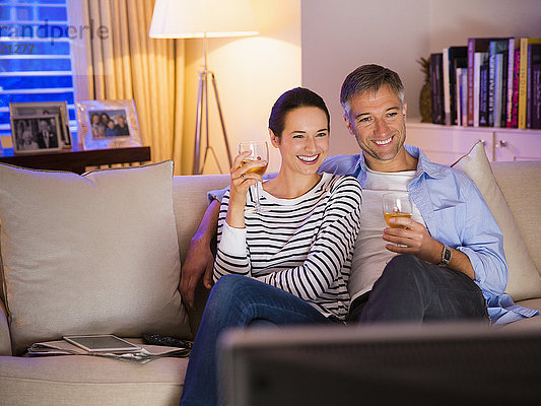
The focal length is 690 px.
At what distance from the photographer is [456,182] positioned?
2.05 metres

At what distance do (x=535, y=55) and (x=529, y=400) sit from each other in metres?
2.90

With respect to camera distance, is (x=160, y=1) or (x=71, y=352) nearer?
(x=71, y=352)

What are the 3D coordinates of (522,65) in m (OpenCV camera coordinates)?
(1.12, -0.61, 3.06)

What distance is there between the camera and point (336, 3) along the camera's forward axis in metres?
3.57

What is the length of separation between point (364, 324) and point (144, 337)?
2.56 ft

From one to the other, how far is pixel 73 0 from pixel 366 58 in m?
1.76

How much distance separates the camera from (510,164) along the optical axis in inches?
95.9

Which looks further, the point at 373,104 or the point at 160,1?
the point at 160,1

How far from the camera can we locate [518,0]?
3544mm

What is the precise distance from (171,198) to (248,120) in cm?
200

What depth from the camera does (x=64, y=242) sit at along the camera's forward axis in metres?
1.94

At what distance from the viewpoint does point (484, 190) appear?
2.22m

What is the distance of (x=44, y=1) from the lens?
4034 millimetres

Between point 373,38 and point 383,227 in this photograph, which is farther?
point 373,38

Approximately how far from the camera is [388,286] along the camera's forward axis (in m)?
1.41

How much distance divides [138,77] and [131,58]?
0.13 metres

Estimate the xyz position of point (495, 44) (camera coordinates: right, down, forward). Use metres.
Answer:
(1.04, -0.73, 3.17)

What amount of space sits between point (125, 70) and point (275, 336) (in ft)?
13.2

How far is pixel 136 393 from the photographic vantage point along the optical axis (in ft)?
5.43

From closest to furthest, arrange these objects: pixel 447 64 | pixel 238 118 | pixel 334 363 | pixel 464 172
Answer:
pixel 334 363
pixel 464 172
pixel 447 64
pixel 238 118

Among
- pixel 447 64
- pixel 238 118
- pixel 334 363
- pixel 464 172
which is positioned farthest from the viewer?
pixel 238 118

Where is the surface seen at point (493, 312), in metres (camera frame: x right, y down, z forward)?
(0.63, 0.31, 1.95)
